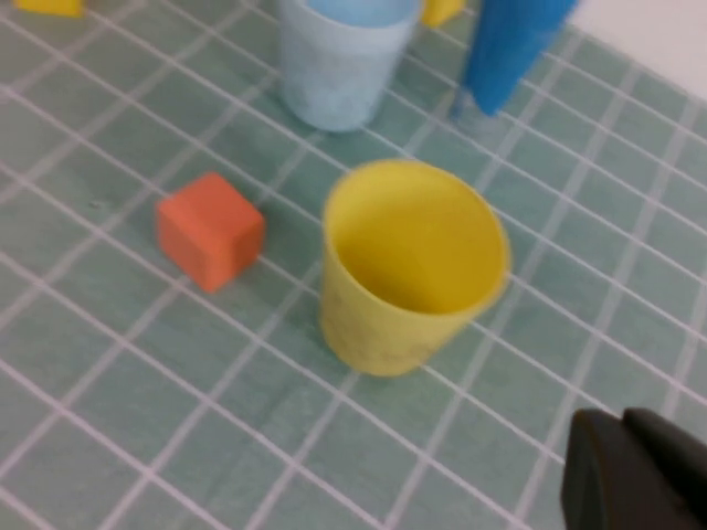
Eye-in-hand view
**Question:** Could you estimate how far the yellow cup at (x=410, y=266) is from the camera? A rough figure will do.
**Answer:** 35 centimeters

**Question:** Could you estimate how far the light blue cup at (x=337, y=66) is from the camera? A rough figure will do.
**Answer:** 37 centimeters

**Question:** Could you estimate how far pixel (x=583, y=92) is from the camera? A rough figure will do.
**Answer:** 50 centimeters

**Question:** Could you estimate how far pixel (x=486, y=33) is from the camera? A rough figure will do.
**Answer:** 39 centimeters

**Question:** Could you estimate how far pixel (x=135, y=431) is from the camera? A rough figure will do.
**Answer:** 30 centimeters

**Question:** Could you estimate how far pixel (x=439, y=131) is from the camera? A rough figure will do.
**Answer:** 45 centimeters

